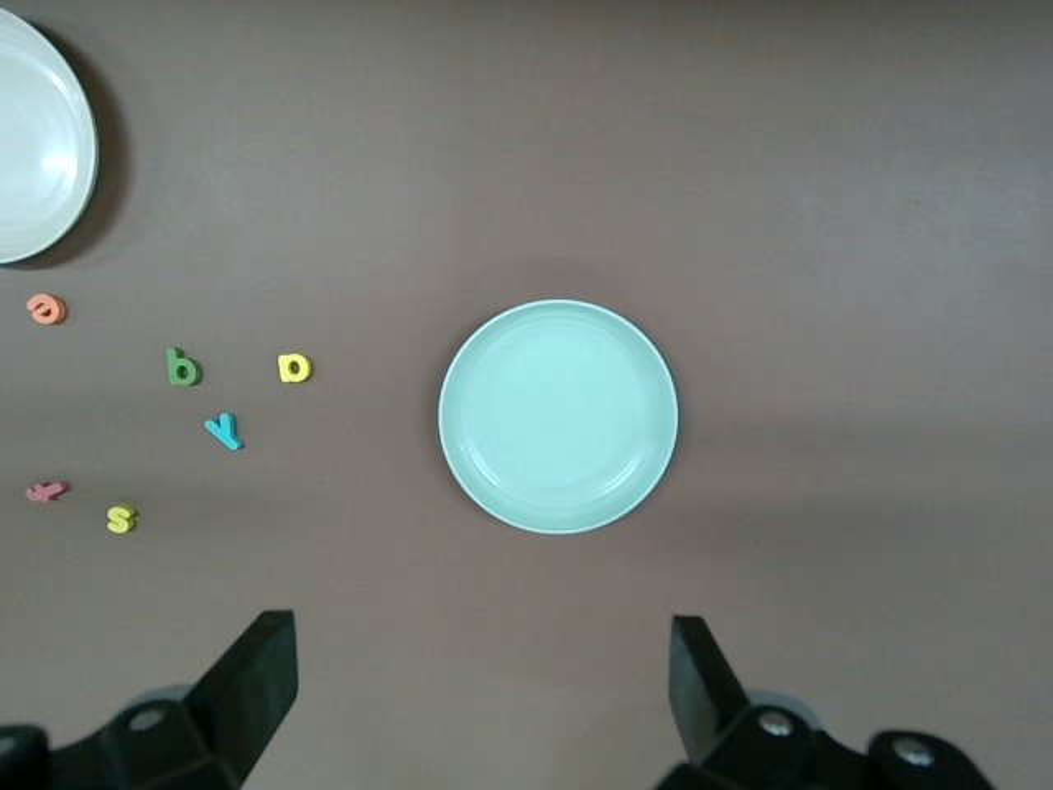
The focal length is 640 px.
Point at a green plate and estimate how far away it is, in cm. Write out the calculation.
Position in the image: (558, 415)
Edges: (438, 417), (678, 417)
Apparent size = 678 − 438 = 240 px
True size ≈ 20.0 cm
Distance = focal length × true size ÷ apparent size = 640 × 20.0 ÷ 240 = 53.3 cm
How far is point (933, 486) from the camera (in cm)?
55.7
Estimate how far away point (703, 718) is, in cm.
11.9
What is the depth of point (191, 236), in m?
0.534
